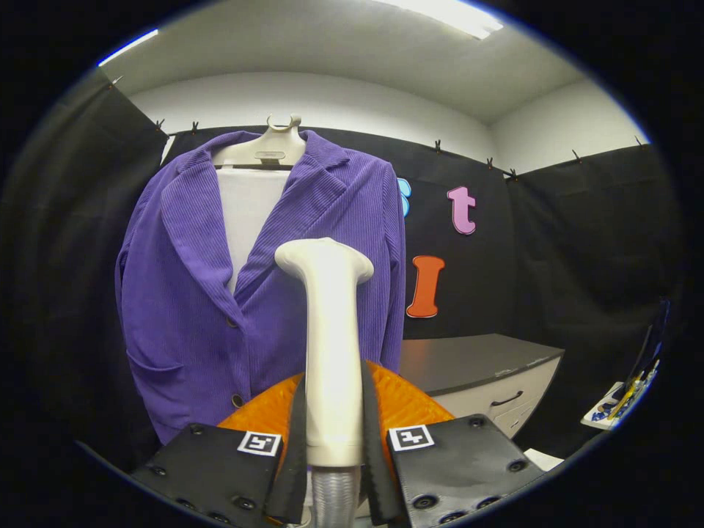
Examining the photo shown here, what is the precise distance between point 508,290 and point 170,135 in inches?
89.57

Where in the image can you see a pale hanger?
(268, 147)

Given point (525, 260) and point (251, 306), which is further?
point (525, 260)

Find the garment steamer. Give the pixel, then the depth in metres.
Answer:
[331,329], 0.128 metres

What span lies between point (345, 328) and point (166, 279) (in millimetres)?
275

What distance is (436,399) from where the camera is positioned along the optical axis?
325 millimetres

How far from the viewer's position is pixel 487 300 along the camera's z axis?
1109 millimetres

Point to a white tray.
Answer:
[617, 407]

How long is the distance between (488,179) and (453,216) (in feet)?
1.551

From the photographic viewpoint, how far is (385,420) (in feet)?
0.248

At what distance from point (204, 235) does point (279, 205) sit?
0.359 feet

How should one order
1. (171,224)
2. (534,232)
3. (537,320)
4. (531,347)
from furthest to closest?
1. (534,232)
2. (537,320)
3. (531,347)
4. (171,224)

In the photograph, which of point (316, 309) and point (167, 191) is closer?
point (316, 309)

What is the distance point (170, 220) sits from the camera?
0.818 ft

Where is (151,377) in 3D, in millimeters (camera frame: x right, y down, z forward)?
(-287, 185, 214)

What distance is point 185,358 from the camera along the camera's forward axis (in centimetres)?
24.0

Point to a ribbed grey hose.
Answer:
(334, 499)

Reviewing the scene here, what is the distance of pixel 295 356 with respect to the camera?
27.3cm

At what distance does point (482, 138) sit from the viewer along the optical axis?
1.947m

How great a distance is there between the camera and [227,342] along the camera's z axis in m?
0.250

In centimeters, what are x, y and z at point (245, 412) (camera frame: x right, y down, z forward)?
(-4.6, 7.4, 7.8)

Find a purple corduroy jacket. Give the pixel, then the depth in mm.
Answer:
(191, 293), 251 mm
